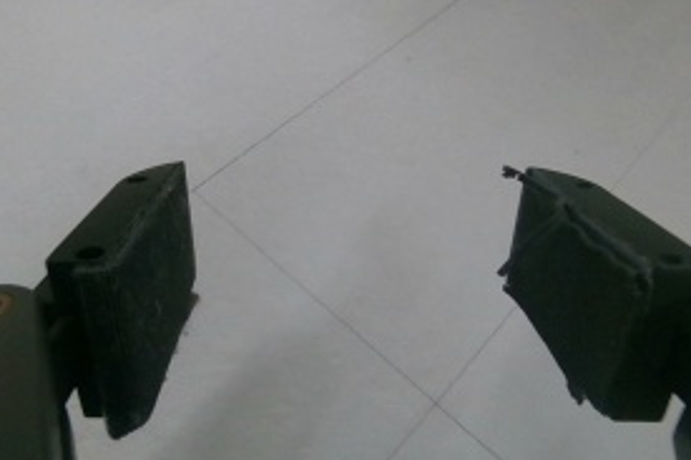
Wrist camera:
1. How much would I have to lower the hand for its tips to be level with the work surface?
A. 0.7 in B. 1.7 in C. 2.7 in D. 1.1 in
B
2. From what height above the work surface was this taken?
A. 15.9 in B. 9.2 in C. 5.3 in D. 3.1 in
C
